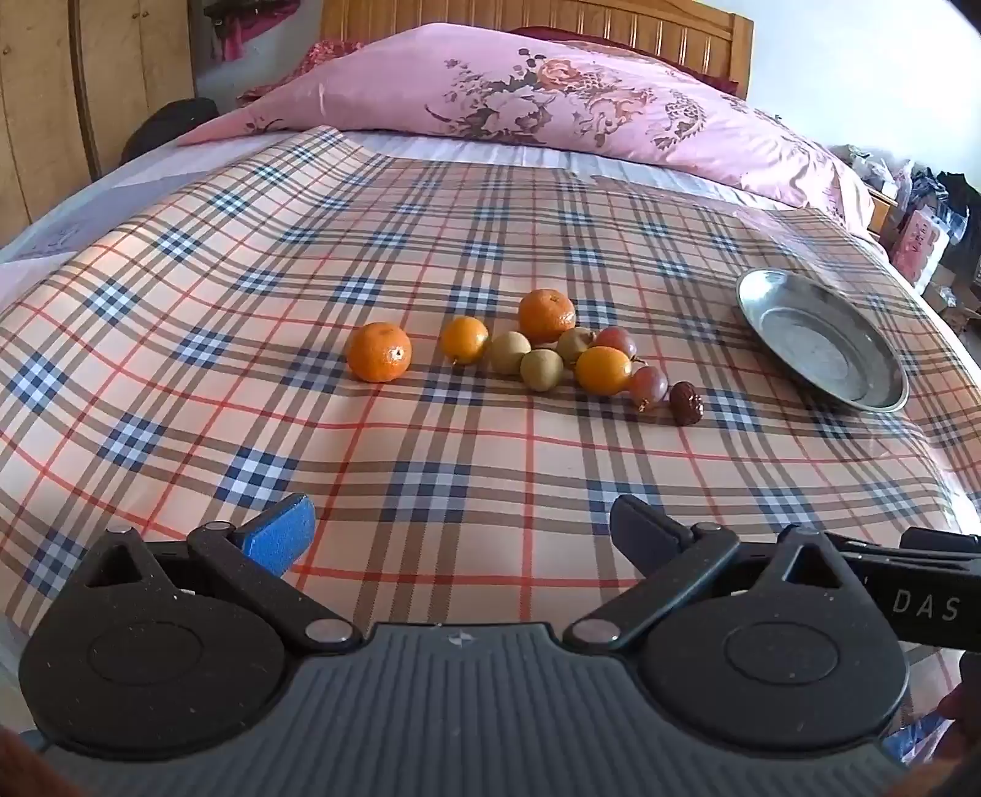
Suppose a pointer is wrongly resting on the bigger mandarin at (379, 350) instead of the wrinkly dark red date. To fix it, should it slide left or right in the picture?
right
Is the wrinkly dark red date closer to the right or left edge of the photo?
right
